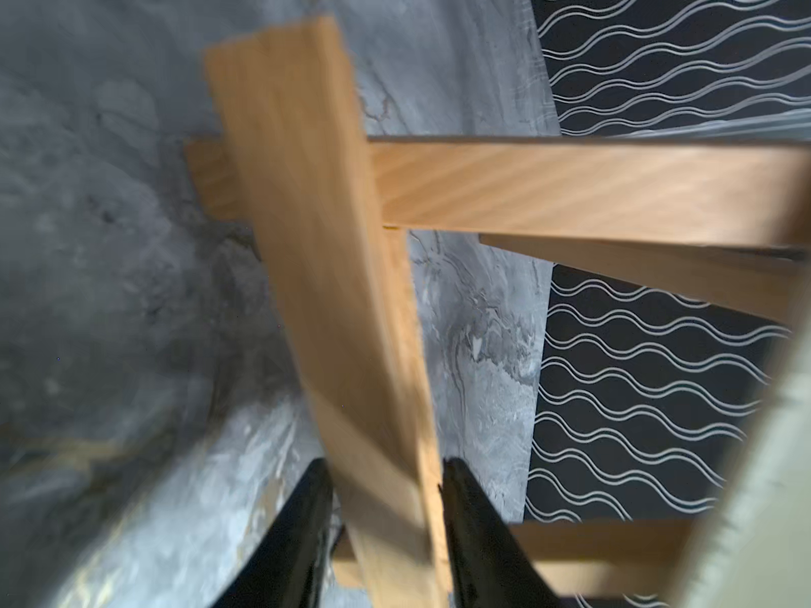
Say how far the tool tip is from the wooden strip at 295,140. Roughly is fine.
Something like 8 cm.
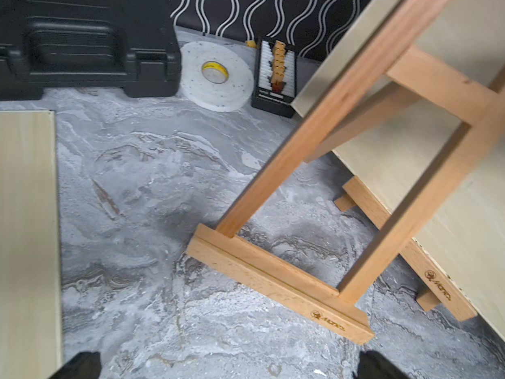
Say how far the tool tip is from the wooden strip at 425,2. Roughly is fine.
Something like 19 cm.
